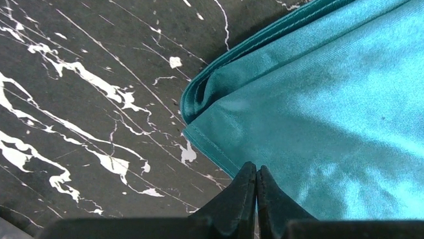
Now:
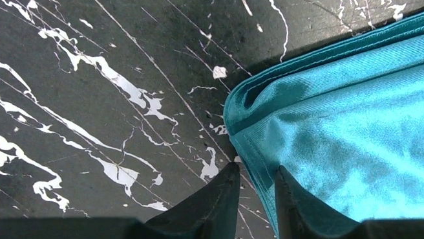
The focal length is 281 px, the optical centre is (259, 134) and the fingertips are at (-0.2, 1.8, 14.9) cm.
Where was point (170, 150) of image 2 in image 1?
[150, 138]
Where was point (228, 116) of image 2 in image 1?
[185, 112]
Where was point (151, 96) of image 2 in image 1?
[124, 91]
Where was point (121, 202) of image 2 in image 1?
[120, 190]
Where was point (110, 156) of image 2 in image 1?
[103, 148]
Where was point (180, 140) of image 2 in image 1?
[156, 129]
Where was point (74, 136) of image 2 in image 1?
[71, 133]
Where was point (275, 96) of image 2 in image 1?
[219, 87]
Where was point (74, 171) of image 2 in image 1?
[78, 165]
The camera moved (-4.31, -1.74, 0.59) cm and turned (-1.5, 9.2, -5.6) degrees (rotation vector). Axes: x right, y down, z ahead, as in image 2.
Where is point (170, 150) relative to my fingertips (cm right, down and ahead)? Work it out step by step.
In image 1: (150, 138)
Lens distortion: small
Corrected for the turn = (150, 138) rotated by (1.5, -9.2, 5.6) degrees = (95, 117)
Disparity in x = 95 - 170 = -75 px
Pixels from centre = 95 - 259 = -164 px
Depth = (focal length * move right - pixels from centre * move ahead) / disparity = (281 * (-4.31) - (-164) * 0.59) / (-75) = (-1211.11 - (-96.76)) / (-75) = -1114.35 / (-75) = 14.9 cm
Right of the camera = (x - centre x) * depth / focal length = (170 - 259) * 14.9 / 281 = -4.7 cm
Down from the camera = (y - centre y) * depth / focal length = (150 - 134) * 14.9 / 281 = 0.8 cm
From the fingertips = (right, down, depth) - fingertips = (-4.7, 0.8, 14.9) - (-0.2, 1.8, 14.9) = (-4.5, -1.0, 0.0) cm
Between the fingers? maybe
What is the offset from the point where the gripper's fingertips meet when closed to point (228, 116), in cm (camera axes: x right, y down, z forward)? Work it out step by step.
In image 1: (185, 112)
Lens distortion: small
Corrected for the turn = (185, 112) rotated by (1.5, -9.2, 5.6) degrees = (137, 93)
Disparity in x = 137 - 228 = -91 px
Pixels from centre = 137 - 259 = -122 px
Depth = (focal length * move right - pixels from centre * move ahead) / disparity = (281 * (-4.31) - (-122) * 0.59) / (-91) = (-1211.11 - (-71.98)) / (-91) = -1139.13 / (-91) = 12.5 cm
Right of the camera = (x - centre x) * depth / focal length = (228 - 259) * 12.5 / 281 = -1.4 cm
Down from the camera = (y - centre y) * depth / focal length = (116 - 134) * 12.5 / 281 = -0.8 cm
From the fingertips = (right, down, depth) - fingertips = (-1.4, -0.8, 12.5) - (-0.2, 1.8, 14.9) = (-1.2, -2.6, -2.4) cm
Between the fingers? no
